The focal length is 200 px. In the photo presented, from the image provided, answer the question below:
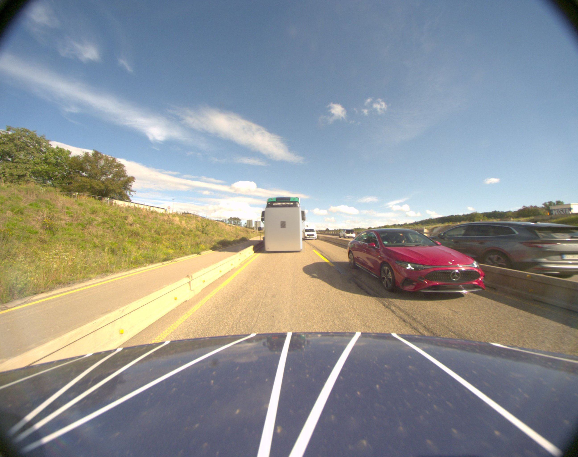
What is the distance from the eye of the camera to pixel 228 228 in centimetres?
4575

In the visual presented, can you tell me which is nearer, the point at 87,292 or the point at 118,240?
the point at 87,292

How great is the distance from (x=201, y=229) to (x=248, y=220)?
19.1 m

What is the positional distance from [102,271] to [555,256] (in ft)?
43.6

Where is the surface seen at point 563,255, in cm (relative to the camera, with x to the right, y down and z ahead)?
(566, 51, 420)

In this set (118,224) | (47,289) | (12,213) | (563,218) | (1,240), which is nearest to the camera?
(47,289)

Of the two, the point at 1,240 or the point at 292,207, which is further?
the point at 292,207

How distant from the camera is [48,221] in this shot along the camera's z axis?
10.5 meters

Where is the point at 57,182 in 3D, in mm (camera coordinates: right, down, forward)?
(-45212, -9355, 39457)

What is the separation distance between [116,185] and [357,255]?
49.5 metres

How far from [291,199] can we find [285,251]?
3.91 meters

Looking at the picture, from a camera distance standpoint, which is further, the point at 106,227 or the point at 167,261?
the point at 106,227

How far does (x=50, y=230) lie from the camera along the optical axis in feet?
33.1

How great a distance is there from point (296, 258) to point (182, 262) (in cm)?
629

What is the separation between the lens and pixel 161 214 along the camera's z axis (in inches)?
931

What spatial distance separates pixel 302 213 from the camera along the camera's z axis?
558 inches

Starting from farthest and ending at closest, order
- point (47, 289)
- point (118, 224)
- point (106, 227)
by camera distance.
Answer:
point (118, 224) > point (106, 227) > point (47, 289)

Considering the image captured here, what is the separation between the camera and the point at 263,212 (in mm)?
13380

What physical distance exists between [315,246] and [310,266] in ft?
30.1

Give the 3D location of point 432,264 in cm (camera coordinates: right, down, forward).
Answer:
(343, 82, 489)

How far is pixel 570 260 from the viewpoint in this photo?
13.6 ft

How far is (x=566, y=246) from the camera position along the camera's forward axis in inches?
166

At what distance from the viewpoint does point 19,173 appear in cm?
3521
